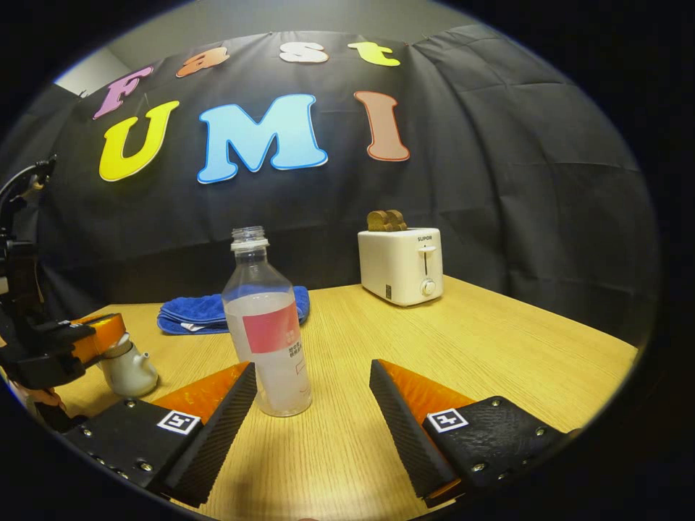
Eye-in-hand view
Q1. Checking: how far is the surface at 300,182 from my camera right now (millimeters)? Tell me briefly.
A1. The distance from the camera to the surface at 300,182 is 559 millimeters.

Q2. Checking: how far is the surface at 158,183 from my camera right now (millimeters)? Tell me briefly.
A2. The distance from the camera to the surface at 158,183 is 452 millimeters.

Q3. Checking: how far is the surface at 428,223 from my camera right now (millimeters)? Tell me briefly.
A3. The distance from the camera to the surface at 428,223 is 669 millimeters.

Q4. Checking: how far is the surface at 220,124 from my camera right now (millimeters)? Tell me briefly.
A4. The distance from the camera to the surface at 220,124 is 478 millimeters.

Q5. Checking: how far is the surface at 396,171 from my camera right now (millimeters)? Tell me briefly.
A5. The distance from the camera to the surface at 396,171 is 625 millimeters.

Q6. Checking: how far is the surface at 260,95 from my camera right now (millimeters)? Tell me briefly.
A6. The distance from the camera to the surface at 260,95 is 501 millimeters.

